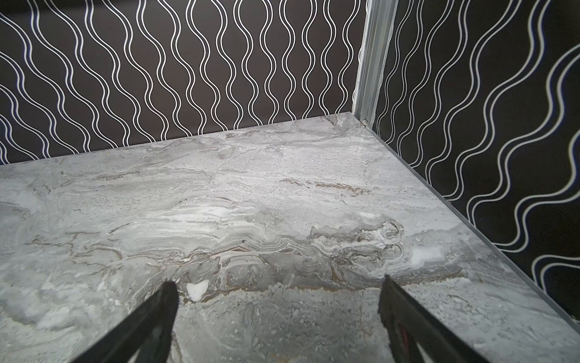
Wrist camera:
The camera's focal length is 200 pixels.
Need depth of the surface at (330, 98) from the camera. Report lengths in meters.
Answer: 0.473m.
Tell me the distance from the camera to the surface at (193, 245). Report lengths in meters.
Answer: 0.234m.
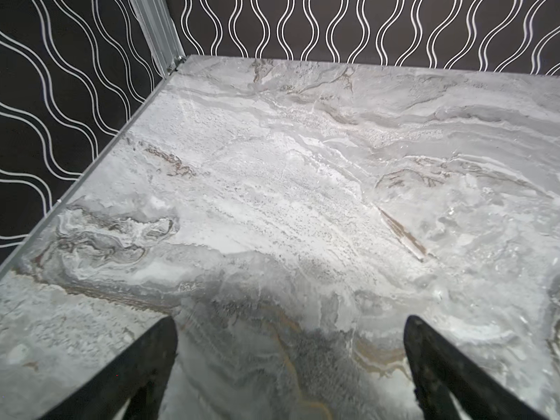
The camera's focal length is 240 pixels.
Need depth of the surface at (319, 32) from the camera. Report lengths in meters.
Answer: 0.382m.
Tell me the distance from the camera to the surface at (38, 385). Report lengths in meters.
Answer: 0.146m.
